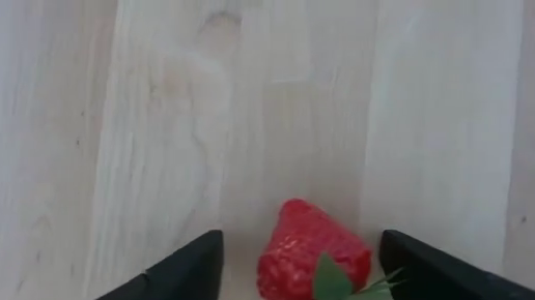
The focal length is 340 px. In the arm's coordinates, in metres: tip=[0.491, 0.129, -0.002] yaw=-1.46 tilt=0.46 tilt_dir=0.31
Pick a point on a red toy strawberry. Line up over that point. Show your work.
Red toy strawberry: at (315, 262)
Going straight down, the gripper lands at: (306, 247)
Error right in the picture ≈ 0.003 m
Error up in the picture ≈ -0.003 m
Picture right, in the arm's axes = (cos(yaw), sin(yaw)) = (cos(-1.46), sin(-1.46)) = (0.111, -0.994)
Picture up, in the arm's axes = (-sin(yaw), cos(yaw)) = (0.994, 0.111)
Move = error right × picture right + error up × picture up = 0.003 × (0.111, -0.994) + (-0.003) × (0.994, 0.111) = (-0.003, -0.003) m
Target = tip + move = (0.491, 0.129) + (-0.003, -0.003) = (0.488, 0.126) m
Length of the move = √((-0.003)² + (-0.003)²) = 0.004 m
Lined up before the move (within 0.02 m)? 0.004 < 0.02, so yes
